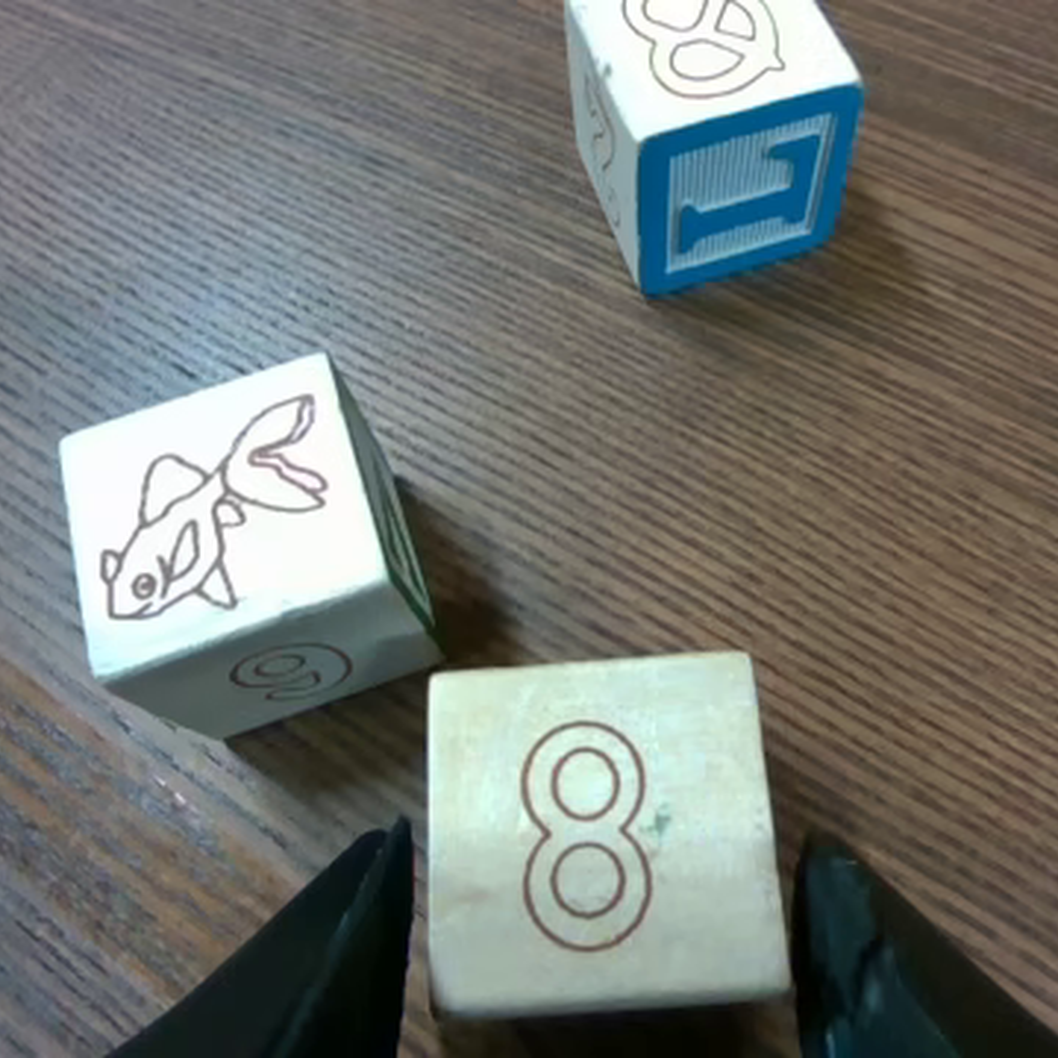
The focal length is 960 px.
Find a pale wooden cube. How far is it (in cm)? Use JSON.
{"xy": [601, 824], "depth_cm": 8.2}
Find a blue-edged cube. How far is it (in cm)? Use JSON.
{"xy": [718, 98], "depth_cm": 11.4}
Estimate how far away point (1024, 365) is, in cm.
13.3
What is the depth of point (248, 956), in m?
0.07
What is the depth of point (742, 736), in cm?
8.4
